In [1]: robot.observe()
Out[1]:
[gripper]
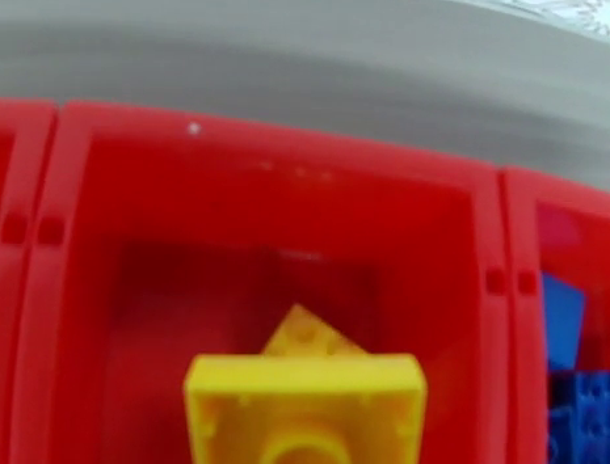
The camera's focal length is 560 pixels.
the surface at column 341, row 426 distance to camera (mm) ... 71
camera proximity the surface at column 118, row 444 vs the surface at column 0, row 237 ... surface at column 0, row 237
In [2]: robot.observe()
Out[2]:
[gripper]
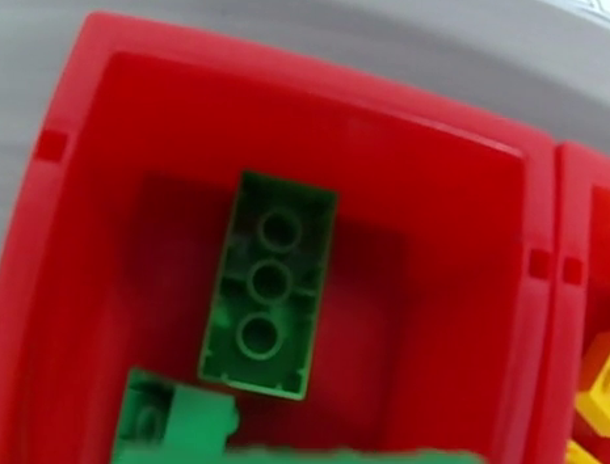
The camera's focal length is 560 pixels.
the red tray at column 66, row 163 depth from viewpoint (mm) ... 103
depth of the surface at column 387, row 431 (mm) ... 171
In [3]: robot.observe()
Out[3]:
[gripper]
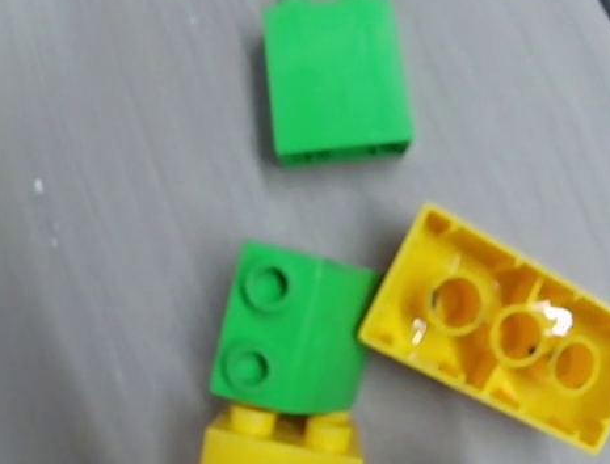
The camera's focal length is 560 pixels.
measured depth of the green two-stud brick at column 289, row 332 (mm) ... 102
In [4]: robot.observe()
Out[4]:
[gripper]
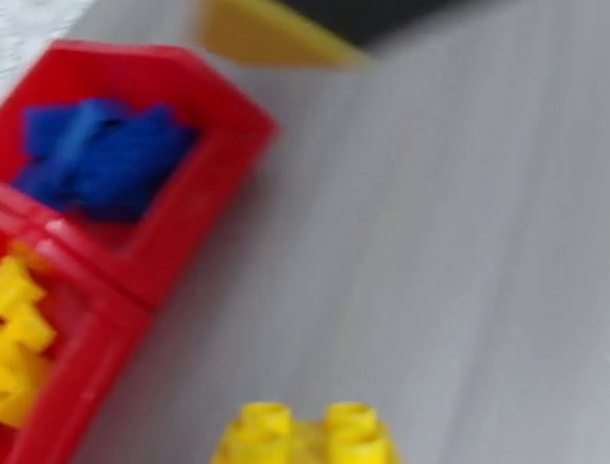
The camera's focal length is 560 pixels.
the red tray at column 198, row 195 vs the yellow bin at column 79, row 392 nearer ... yellow bin
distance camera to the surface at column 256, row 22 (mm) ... 94
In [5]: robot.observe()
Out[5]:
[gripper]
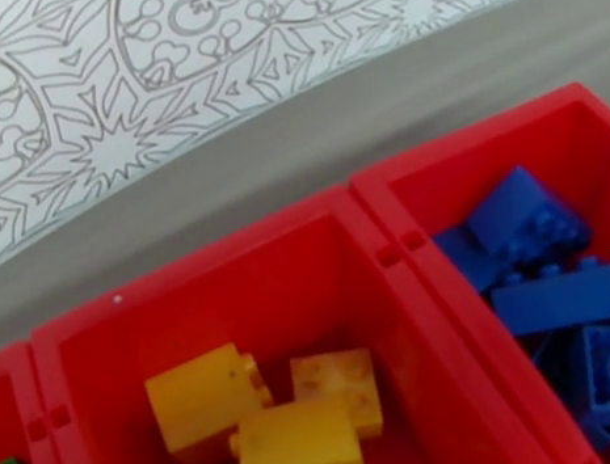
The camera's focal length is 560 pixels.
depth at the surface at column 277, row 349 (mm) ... 224
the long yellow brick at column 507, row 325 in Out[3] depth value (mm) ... 115
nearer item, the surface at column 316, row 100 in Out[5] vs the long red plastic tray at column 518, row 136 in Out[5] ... long red plastic tray at column 518, row 136 in Out[5]
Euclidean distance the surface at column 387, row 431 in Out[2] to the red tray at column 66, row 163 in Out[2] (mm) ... 129
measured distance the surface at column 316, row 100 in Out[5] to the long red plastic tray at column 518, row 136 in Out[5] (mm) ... 160
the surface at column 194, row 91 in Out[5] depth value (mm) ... 329
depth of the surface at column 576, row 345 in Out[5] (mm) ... 179
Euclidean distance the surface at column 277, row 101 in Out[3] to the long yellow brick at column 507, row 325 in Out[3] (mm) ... 71
